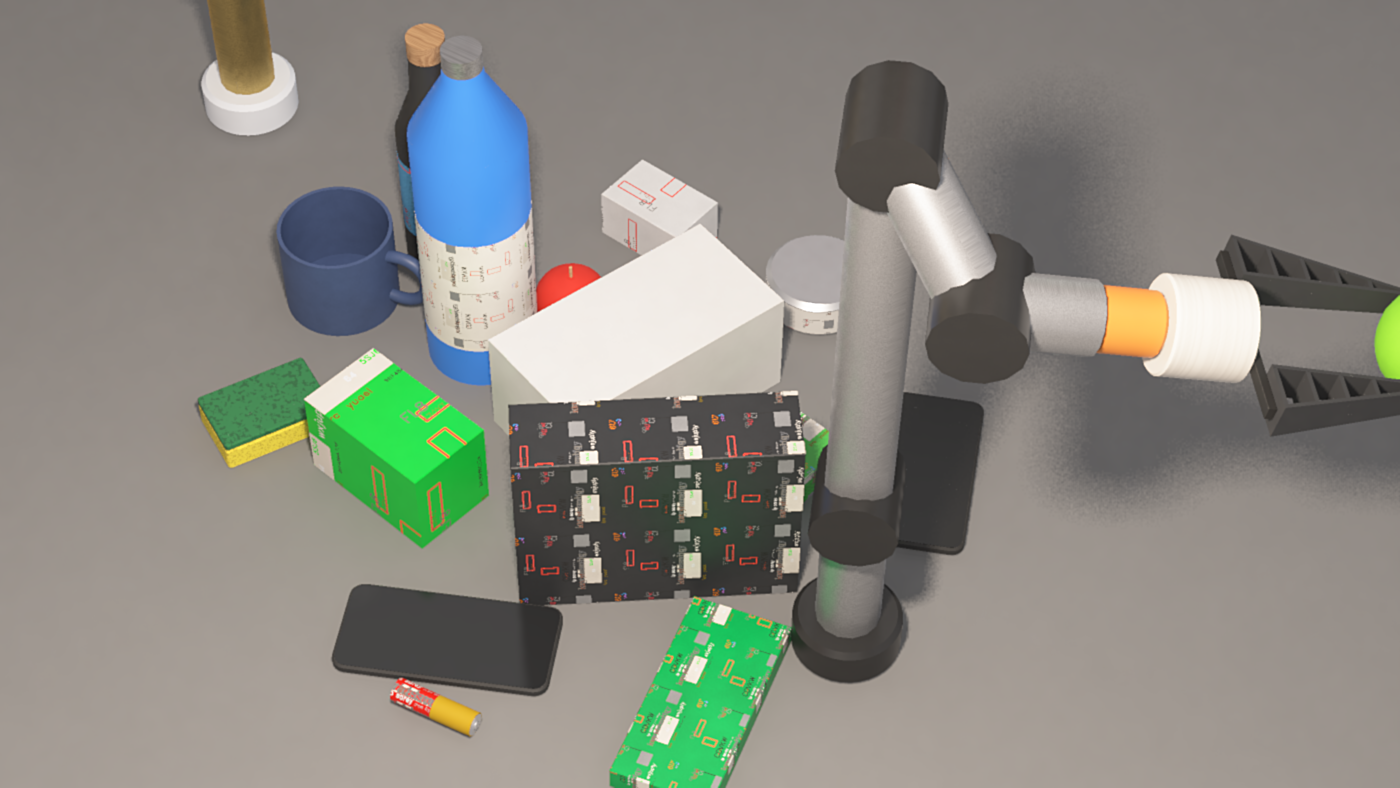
**Check which of the spot at pixel (176, 258) and the spot at pixel (729, 434) is farther from the camera.**
the spot at pixel (176, 258)

**Check which of the spot at pixel (466, 88) and the spot at pixel (1188, 269) is farther from the camera.**
the spot at pixel (1188, 269)

**In three-dimensional space, how far apart are the box at (647, 333) and the spot at pixel (1252, 502)? [feet]**
1.6 ft

**Please report the distance between the lens and the box at (647, 333). [feet]**
6.6 ft

**What's the distance between the spot at pixel (176, 258) and the bottle at (471, 212)? [feet]**
1.2 ft

**What's the depth of the spot at pixel (1252, 502) in this frame? [feet]**
6.7 ft

